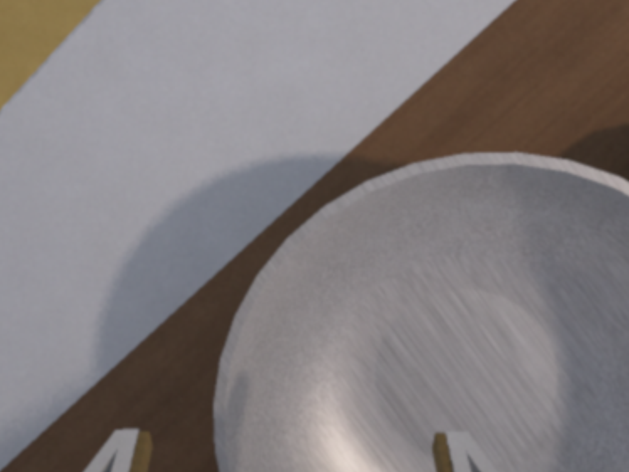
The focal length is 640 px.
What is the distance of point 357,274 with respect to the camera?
21.1cm

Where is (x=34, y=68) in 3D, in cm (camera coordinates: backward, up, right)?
(-94.2, 25.5, -42.4)

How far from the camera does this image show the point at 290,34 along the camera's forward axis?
0.212 meters

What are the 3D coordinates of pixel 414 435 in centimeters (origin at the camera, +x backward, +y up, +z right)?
(-22.4, -6.8, 3.4)

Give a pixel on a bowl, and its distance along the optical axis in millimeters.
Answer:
(512, 353), 217 millimeters

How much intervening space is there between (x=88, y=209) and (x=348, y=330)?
0.334 ft

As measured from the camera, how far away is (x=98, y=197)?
0.225 m

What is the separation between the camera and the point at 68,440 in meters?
0.239

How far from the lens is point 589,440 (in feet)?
0.711

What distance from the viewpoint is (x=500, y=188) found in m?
0.189

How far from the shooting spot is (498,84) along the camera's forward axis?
0.209m

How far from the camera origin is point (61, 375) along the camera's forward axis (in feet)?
0.773
